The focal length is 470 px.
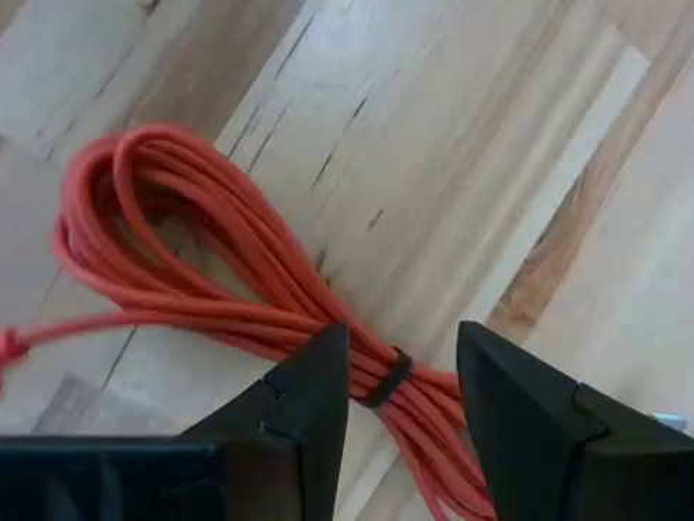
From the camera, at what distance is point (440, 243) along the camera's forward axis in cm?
12.9

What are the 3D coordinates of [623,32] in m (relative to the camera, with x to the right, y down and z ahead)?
(0.079, -0.065, 0.131)

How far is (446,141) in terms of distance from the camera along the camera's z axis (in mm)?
123

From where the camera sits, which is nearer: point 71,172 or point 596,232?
point 71,172

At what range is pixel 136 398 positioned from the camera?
0.115m

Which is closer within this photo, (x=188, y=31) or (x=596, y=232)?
(x=188, y=31)

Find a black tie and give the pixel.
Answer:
(389, 379)

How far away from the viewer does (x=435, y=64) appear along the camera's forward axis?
0.387 feet

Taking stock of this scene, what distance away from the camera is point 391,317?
0.424ft

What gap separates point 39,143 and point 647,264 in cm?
17.4

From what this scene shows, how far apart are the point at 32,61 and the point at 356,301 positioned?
0.089 metres

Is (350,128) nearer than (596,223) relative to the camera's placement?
Yes

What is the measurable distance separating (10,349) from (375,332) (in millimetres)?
84

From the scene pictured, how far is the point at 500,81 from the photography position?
12.4 cm

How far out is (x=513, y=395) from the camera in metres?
0.072

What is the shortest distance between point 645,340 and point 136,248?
0.533 feet

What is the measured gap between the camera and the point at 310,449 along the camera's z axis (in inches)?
2.59

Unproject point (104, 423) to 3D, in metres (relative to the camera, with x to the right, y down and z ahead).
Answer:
(-0.059, 0.039, 0.114)
